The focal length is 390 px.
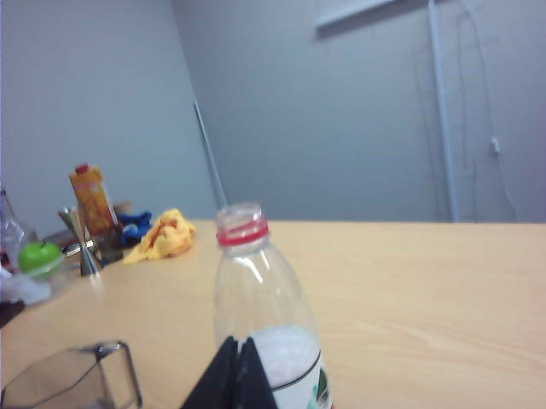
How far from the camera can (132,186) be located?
2.312m

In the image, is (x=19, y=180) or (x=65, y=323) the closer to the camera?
(x=65, y=323)

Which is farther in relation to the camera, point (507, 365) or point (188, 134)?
point (188, 134)

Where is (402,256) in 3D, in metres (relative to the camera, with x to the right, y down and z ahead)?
(0.209, 0.090, 0.654)

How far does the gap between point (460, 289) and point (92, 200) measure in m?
0.931

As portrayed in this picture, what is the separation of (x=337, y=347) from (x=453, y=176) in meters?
1.651

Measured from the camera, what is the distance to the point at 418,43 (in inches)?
70.63

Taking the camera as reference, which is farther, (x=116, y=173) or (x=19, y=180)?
(x=116, y=173)

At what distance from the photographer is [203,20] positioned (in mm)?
2501

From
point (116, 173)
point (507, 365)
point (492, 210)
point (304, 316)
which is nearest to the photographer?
point (304, 316)

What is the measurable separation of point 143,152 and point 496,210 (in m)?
1.952

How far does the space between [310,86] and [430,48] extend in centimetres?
65.9

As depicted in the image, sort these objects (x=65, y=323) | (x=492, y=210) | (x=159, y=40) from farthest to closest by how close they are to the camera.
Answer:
(x=159, y=40) > (x=492, y=210) > (x=65, y=323)

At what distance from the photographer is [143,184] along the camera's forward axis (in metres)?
2.374

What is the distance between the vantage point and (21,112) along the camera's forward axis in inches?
72.25

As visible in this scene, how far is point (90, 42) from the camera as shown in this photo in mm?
2114

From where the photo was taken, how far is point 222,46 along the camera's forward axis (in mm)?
2489

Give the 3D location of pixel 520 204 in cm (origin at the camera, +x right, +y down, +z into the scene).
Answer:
(108.3, 0.4, 173.9)

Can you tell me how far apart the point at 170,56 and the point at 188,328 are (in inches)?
92.83

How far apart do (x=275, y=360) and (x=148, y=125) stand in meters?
2.389

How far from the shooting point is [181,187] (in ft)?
8.570

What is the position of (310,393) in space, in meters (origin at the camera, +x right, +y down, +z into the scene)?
(0.020, 0.116, 0.237)

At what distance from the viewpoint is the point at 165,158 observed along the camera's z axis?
2511 mm
